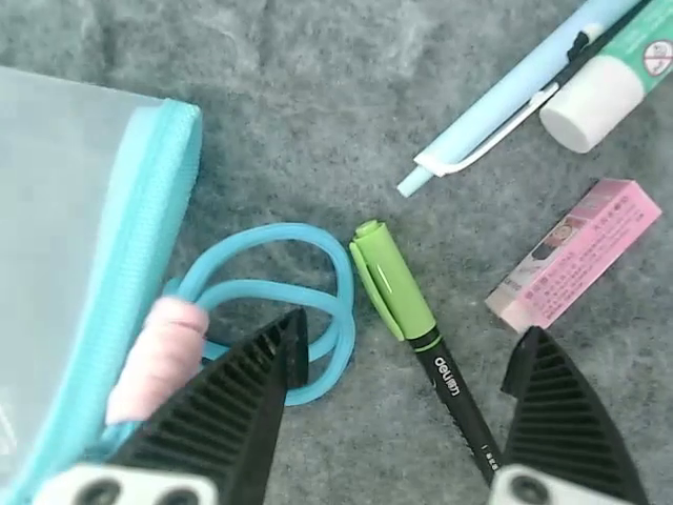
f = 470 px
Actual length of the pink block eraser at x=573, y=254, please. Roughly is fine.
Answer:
I make the pink block eraser at x=573, y=254 about 6 centimeters.
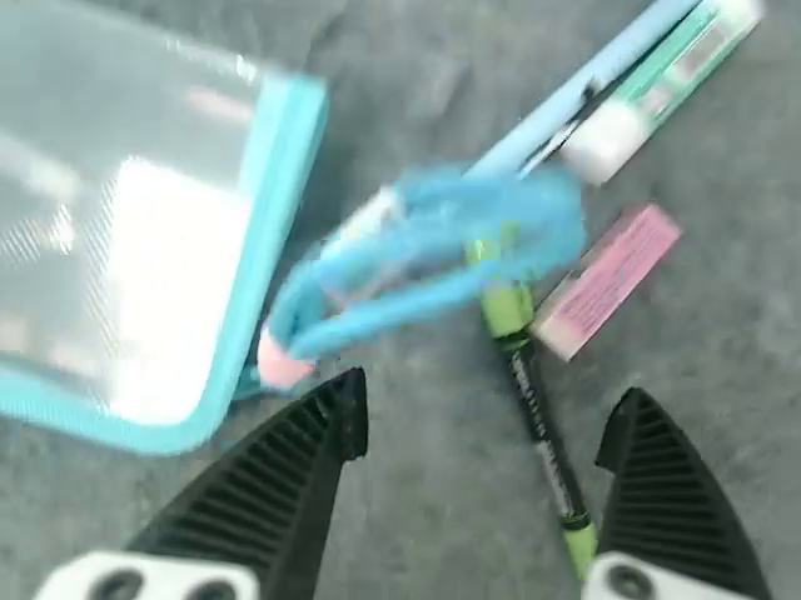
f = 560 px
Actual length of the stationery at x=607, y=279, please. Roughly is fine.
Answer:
I make the stationery at x=607, y=279 about 6 centimeters.
